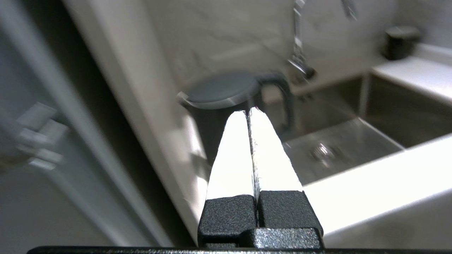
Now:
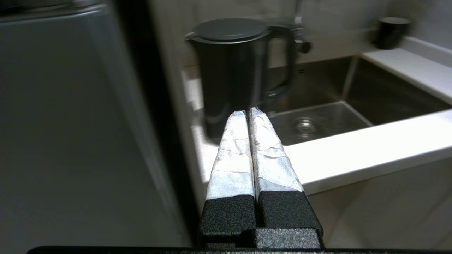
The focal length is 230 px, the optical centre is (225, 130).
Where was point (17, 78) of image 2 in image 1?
out of view
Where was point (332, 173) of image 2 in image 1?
[348, 218]
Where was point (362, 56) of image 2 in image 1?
[374, 72]
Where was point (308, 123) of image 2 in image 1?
[326, 147]
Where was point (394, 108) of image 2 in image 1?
[419, 123]
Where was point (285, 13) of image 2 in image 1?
[285, 42]
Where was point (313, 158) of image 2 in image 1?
[326, 202]
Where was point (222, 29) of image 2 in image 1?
[211, 88]
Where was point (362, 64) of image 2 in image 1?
[375, 79]
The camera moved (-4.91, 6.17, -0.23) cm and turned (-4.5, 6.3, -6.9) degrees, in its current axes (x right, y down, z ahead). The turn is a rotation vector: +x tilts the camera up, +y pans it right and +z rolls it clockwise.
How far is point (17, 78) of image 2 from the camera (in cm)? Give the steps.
Same point in image 1: out of view, so can't triangulate
Depth ≈ 13.0 cm
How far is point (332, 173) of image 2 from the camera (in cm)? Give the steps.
Same point in image 1: (348, 218)
Lens distortion: small
Corrected for the turn = (348, 218) rotated by (4.5, -6.3, 6.9) degrees = (305, 206)
Parallax in y = 206 − 173 = 33 px
Pixels from centre = 206 − 130 = 76 px
Depth = (focal length × move down − pixels from centre × move ahead) / parallax = (230 × 6.17 − 76 × (-0.23)) / 33 = (1419.1 − (-17.48)) / 33 = 1436.58 / 33 = 43.5 cm
